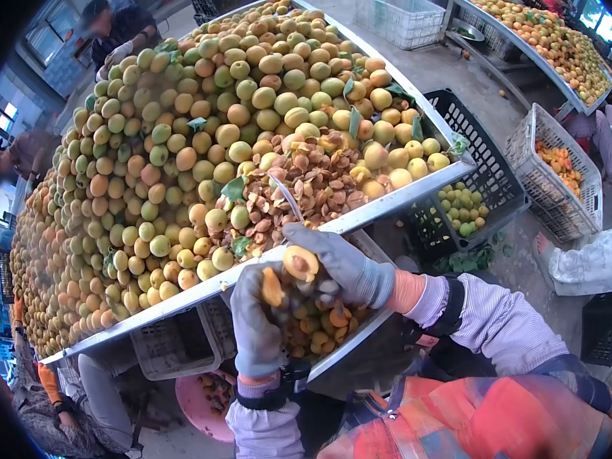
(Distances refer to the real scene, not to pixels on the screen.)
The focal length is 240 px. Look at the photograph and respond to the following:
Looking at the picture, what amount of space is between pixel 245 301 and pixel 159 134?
1.128ft

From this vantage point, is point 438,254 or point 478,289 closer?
point 478,289

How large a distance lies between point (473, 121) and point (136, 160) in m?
0.921

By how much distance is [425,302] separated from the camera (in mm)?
237

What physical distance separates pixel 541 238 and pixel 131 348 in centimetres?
177.0

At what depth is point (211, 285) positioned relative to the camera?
0.359m

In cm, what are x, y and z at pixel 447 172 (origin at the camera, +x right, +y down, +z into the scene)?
(23.2, -9.5, 33.0)

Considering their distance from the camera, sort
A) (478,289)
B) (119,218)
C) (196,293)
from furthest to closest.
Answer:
1. (119,218)
2. (196,293)
3. (478,289)

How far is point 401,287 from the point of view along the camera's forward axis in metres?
0.244

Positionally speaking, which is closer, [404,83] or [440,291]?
[440,291]

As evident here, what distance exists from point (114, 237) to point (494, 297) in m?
0.676

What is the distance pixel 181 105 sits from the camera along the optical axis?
365 millimetres

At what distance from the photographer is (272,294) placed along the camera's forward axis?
25.3cm

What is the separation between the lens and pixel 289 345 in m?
0.584

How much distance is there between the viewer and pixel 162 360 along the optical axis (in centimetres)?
62.4

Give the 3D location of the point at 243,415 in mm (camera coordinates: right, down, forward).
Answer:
(-88, 241, 227)

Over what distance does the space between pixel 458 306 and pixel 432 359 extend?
0.228m

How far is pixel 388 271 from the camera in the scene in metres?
0.250

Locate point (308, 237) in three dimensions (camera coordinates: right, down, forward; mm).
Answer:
(3, 8, 250)

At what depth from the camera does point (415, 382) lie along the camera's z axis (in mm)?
314

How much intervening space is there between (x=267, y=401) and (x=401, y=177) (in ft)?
1.278

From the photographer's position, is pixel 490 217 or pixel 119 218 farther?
pixel 490 217

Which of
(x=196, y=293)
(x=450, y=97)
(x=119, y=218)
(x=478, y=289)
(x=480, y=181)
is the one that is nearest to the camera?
(x=478, y=289)
